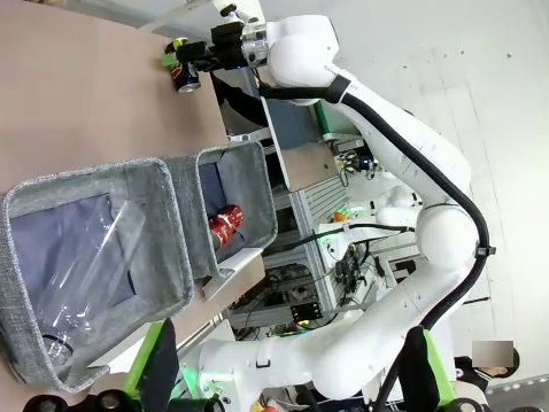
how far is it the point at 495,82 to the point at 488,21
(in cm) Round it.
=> 50 centimeters
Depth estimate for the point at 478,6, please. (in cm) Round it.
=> 281 centimeters
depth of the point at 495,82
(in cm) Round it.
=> 289 centimeters
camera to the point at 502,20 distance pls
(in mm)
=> 2768 millimeters
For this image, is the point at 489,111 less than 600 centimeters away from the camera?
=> yes
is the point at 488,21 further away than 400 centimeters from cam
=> no
